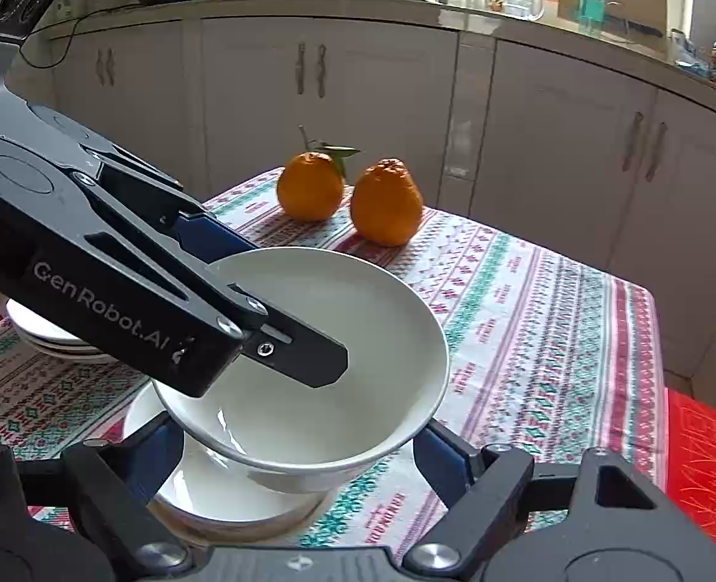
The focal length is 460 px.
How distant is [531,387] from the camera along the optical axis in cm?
35.3

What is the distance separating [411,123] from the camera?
108.2 centimetres

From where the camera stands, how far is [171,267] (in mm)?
109

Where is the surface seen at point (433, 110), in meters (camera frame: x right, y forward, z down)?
(0.188, 1.045, -0.428)

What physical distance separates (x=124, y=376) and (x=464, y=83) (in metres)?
0.957

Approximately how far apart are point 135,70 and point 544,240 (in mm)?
1366

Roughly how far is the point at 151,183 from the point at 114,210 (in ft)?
0.230

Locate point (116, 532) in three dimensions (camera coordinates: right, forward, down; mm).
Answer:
(-35, 55, 35)

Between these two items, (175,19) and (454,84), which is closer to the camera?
(454,84)

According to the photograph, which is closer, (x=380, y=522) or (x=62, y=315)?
(x=62, y=315)

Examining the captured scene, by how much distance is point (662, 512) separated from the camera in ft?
0.191

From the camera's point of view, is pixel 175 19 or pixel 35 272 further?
pixel 175 19

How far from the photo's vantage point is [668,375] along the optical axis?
1.064 metres

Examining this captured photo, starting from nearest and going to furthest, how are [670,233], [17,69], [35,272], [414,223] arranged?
[35,272]
[414,223]
[670,233]
[17,69]

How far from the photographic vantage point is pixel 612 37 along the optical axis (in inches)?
41.34

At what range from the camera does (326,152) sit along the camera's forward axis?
50.6 centimetres

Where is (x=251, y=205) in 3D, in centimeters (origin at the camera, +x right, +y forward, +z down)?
(-13.1, 56.3, -10.7)

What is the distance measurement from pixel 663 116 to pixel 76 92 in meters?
1.919

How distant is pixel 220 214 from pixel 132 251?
46.1 centimetres

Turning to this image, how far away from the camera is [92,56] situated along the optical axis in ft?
4.416

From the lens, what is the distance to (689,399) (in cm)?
36.6

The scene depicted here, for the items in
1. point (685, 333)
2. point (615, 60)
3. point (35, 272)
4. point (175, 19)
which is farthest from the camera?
point (175, 19)

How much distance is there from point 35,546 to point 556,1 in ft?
5.075
